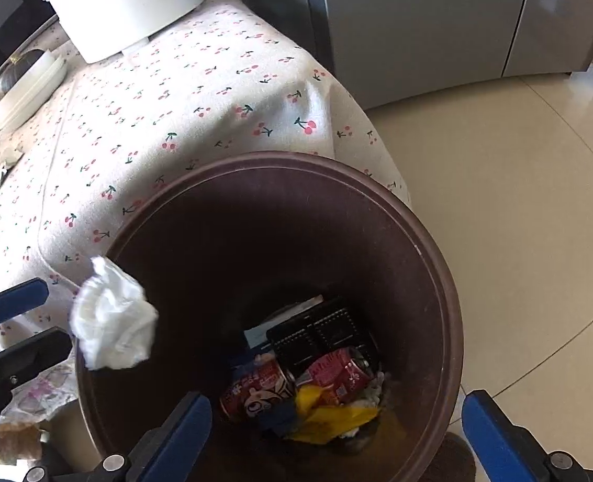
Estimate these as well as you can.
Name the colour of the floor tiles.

Beige

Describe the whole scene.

A large dark brown bin stands on a tiled floor beside a table with a cherry-patterned cloth, and it holds red cans, a yellow wrapper and other rubbish. A crumpled white tissue is seen near the bin's left rim, with parts of blue and black grippers at the edges of the view. A white appliance and some white dishes sit on the table.

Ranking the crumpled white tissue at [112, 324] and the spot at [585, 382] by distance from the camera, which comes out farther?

spot at [585, 382]

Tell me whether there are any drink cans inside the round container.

Yes, there are red drink cans inside it.

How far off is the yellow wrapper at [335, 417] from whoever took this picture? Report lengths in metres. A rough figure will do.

0.31

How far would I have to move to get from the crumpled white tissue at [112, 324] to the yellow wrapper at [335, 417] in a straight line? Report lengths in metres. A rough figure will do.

0.25

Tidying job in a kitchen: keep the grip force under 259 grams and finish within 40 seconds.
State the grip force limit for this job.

259 grams

